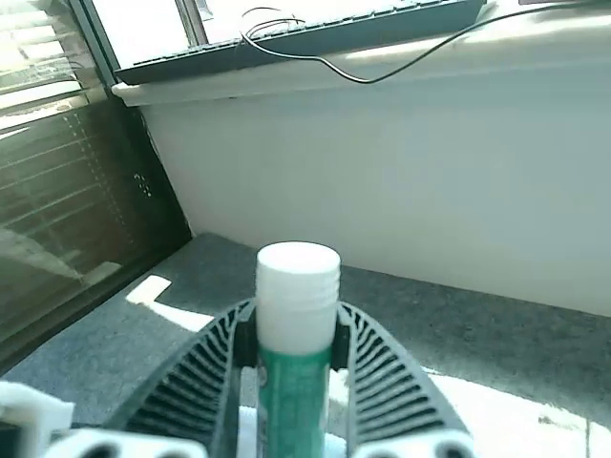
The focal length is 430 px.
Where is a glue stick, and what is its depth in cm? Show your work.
Position in the image: (298, 272)
Edges: (258, 349), (330, 351)
Size in the image = sqrt((330 - 258)^2 + (351 - 349)^2) = 72 px
True size: about 1.9 cm
Distance = focal length * true size / size in the image = 430 * 1.9 / 72 = 11.3 cm
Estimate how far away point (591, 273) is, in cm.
40.0
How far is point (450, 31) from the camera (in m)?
0.327
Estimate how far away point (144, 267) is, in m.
0.713
